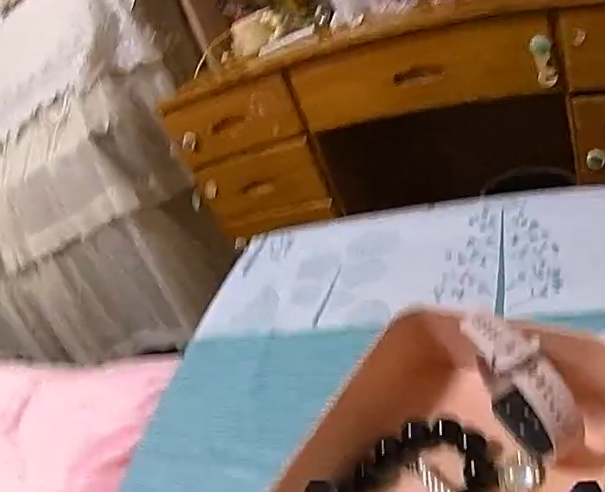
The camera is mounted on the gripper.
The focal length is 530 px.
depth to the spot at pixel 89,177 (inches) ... 47.5
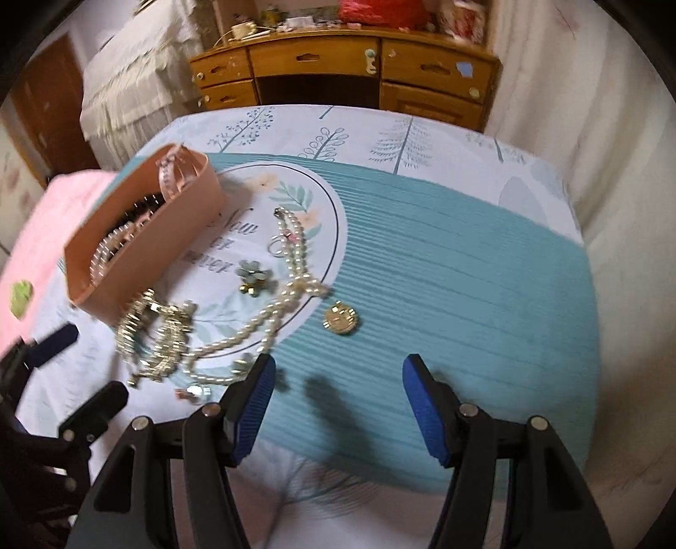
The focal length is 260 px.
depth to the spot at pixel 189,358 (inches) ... 5.9
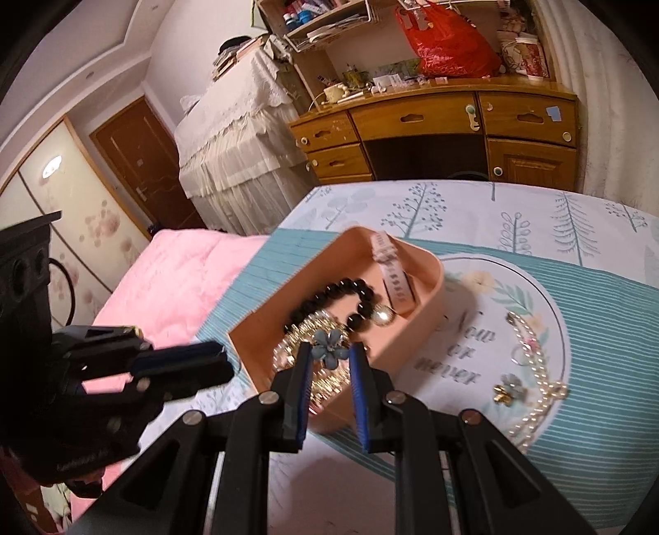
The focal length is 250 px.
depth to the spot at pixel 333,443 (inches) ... 6.6
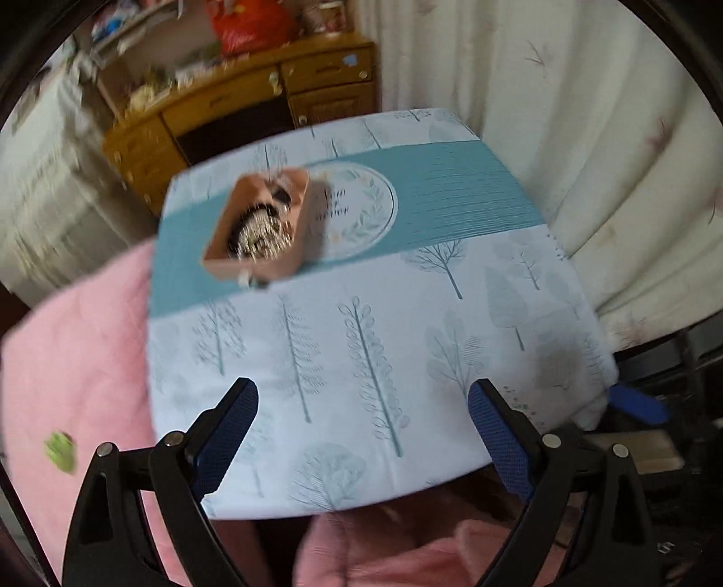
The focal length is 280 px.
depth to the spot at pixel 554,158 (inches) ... 12.4
